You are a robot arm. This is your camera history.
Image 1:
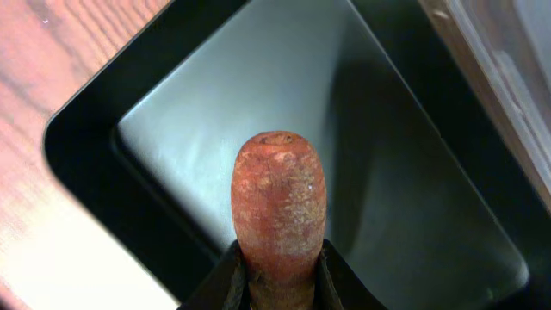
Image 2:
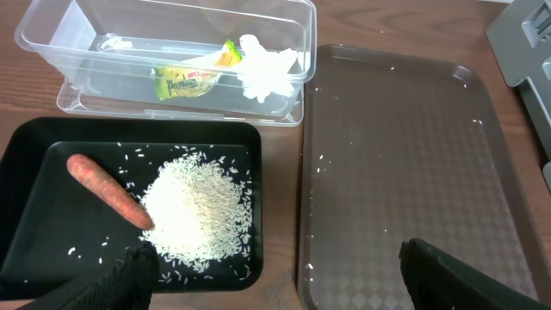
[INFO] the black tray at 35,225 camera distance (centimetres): 29.9
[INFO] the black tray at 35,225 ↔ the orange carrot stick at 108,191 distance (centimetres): 8.6
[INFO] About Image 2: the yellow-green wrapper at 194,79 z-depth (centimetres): 32.6
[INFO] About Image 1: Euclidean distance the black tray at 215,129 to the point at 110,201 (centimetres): 7.1
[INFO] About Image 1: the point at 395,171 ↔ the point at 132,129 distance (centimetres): 16.7
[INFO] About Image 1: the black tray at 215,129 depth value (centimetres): 17.4
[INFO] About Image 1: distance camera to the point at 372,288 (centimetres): 19.5
